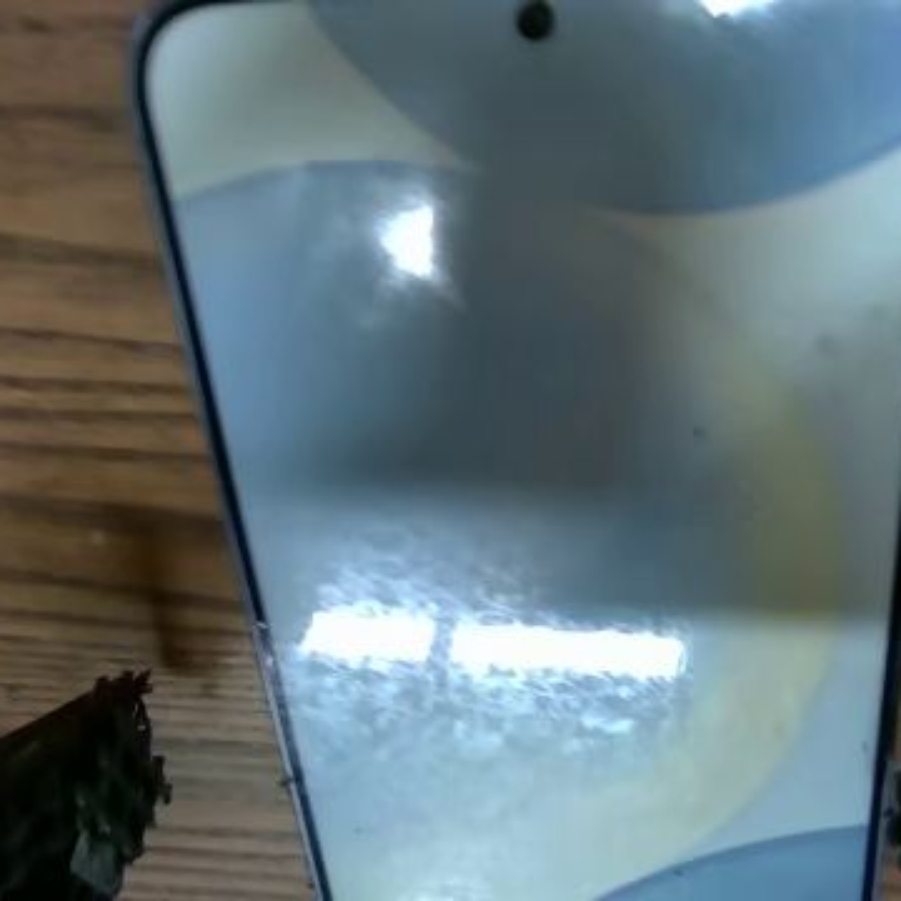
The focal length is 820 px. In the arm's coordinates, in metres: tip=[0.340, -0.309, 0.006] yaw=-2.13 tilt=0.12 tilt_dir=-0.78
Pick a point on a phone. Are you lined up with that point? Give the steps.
Phone: pixel (551, 221)
Where the gripper would land: (525, 708)
Gap right in the picture ≈ 0.003 m
Gap up in the picture ≈ 0.058 m
Picture right, in the arm's axes = (cos(yaw), sin(yaw)) = (cos(-2.13), sin(-2.13)) = (-0.531, -0.848)
Picture up, in the arm's axes = (-sin(yaw), cos(yaw)) = (0.848, -0.531)
Move = gap right × picture right + gap up × picture up = 0.003 × (-0.531, -0.848) + 0.058 × (0.848, -0.531) = (0.048, -0.033) m
Goal = tip + move = (0.340, -0.309) + (0.048, -0.033) = (0.388, -0.342) m
Length of the move = √(0.048² + (-0.033)²) = 0.058 m
Lined up (within 0.02 m)? 0.058 ≥ 0.02, so no
